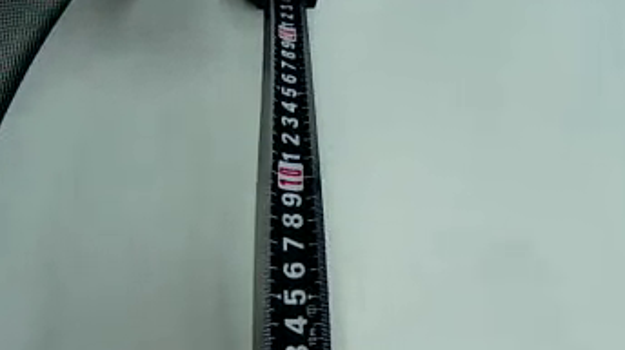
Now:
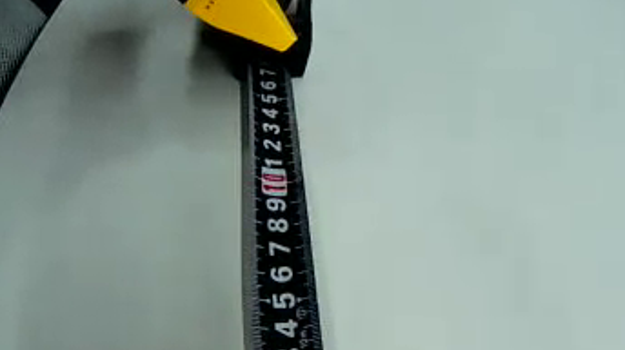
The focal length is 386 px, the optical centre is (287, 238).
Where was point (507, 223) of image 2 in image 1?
[490, 133]
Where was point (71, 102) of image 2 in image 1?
[120, 27]
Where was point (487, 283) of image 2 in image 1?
[469, 174]
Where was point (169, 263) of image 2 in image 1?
[196, 137]
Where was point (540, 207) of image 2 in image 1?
[522, 127]
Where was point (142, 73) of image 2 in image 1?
[184, 8]
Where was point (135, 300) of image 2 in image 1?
[163, 163]
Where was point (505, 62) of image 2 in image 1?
[501, 21]
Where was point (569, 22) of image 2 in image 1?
[570, 1]
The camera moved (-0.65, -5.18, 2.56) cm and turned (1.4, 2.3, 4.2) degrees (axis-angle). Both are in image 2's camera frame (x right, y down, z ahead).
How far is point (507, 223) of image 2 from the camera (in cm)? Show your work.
Match in image 1: (490, 133)
Lens distortion: too large to triangulate
Estimated depth ≈ 15.9 cm
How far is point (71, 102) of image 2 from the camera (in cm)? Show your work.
Match in image 1: (120, 27)
Lens distortion: too large to triangulate
Estimated depth ≈ 19.7 cm
